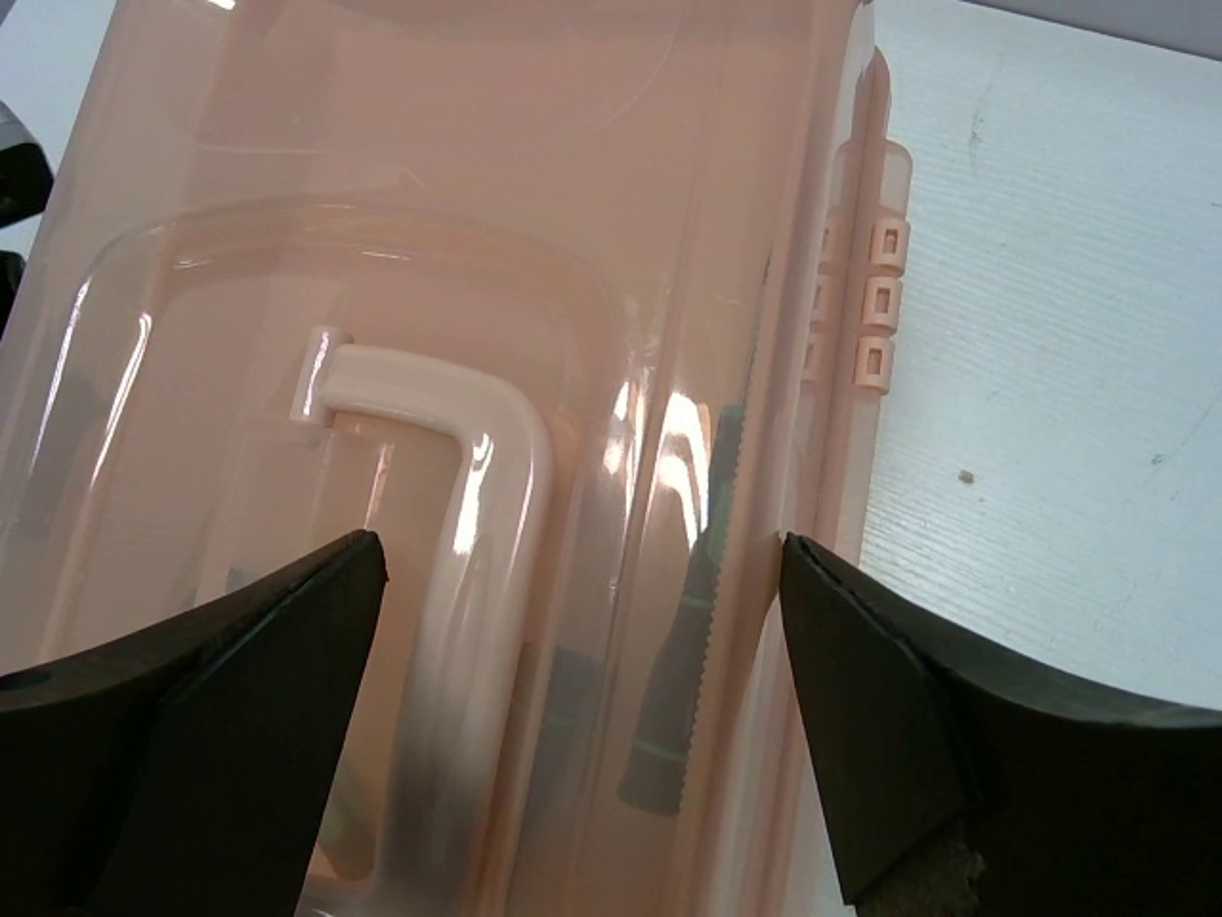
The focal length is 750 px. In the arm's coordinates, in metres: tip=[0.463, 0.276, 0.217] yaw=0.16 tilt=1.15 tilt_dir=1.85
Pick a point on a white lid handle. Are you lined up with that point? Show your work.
White lid handle: pixel (482, 547)
Where the gripper would land if lowered straight down: (705, 613)
Offset right in the picture ≈ -0.015 m
Offset up in the picture ≈ -0.001 m
Picture right, in the arm's axes = (cos(yaw), sin(yaw)) = (cos(0.16), sin(0.16)) = (0.987, 0.159)
Picture up, in the arm's axes = (-sin(yaw), cos(yaw)) = (-0.159, 0.987)
Move = offset right * picture right + offset up * picture up = -0.015 * (0.987, 0.159) + (-0.001) * (-0.159, 0.987) = (-0.015, -0.003) m
Target = tip + move = (0.463, 0.276) + (-0.015, -0.003) = (0.448, 0.273) m
Length of the move = sqrt((-0.015)^2 + (-0.003)^2) = 0.015 m
Lined up (within 0.02 m)? 0.015 < 0.02, so yes
